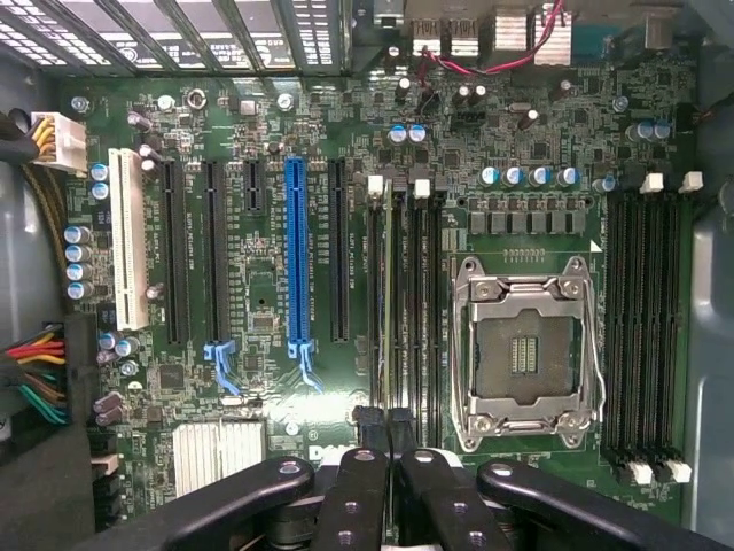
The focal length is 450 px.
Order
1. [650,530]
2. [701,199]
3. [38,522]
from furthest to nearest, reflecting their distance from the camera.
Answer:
[701,199] → [38,522] → [650,530]

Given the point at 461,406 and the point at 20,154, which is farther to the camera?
the point at 461,406

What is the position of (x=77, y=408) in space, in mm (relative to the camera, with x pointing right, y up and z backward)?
(-138, -61, -214)

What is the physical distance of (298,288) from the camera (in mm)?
228

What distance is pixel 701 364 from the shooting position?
23.7 cm

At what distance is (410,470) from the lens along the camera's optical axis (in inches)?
4.04

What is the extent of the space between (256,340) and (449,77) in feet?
0.548

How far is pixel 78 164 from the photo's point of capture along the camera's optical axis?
0.218m

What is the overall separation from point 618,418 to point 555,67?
183 millimetres

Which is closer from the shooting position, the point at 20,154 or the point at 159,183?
the point at 20,154

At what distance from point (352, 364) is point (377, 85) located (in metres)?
0.144

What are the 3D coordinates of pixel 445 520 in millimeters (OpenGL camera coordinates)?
(14, -42, -79)

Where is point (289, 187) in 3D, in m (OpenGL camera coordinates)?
(-0.037, 0.046, -0.221)

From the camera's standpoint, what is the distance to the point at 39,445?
0.181 m

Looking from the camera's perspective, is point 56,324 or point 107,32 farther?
point 56,324

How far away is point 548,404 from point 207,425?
17.9cm

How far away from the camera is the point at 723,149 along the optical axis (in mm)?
223

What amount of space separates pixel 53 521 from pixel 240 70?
216 millimetres

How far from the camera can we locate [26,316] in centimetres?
20.7

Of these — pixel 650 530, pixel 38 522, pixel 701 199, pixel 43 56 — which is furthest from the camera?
pixel 701 199

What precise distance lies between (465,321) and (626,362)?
0.090 m

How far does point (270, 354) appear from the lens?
236mm

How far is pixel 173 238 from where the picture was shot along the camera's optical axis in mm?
221
